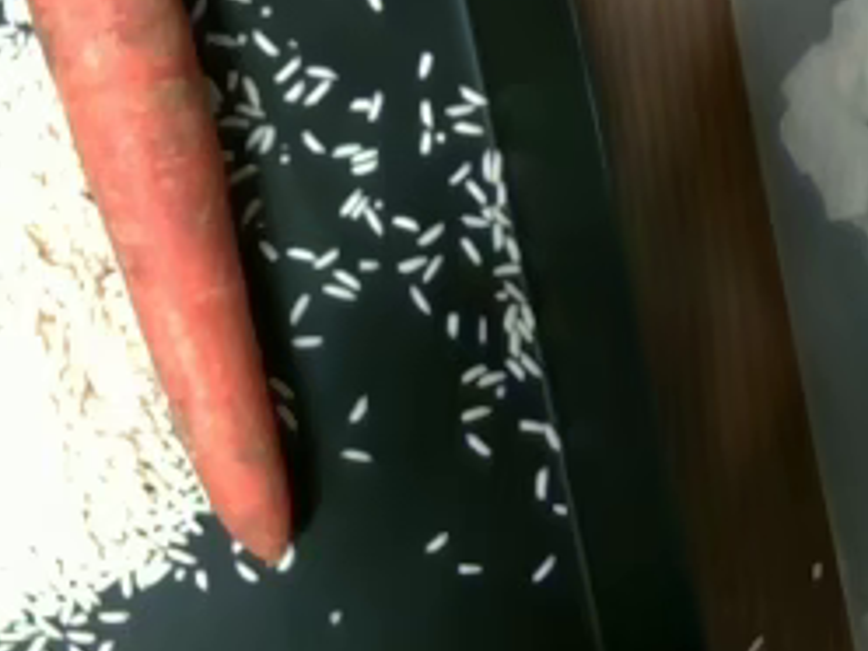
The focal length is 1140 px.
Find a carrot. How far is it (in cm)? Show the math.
Location: (110, 19)
Opposite edges: (117, 248), (229, 210)
Size in pixels = √((229 - 117)² + (248 - 210)²) = 118 px
True size ≈ 2.3 cm
Distance from the camera = focal length × true size / size in pixels = 1140 × 2.3 / 118 = 22.2 cm
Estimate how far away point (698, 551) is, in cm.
27.8
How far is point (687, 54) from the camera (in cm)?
26.9
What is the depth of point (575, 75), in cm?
22.8
